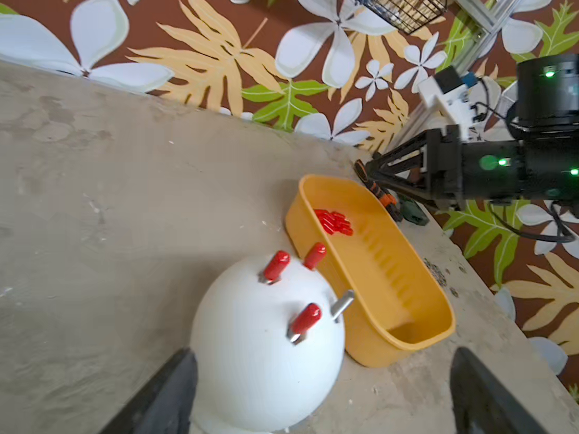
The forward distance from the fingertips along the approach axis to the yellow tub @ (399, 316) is 282 mm.
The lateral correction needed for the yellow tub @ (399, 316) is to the right.
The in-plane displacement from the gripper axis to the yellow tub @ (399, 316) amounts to 98 mm to the right and 298 mm down.
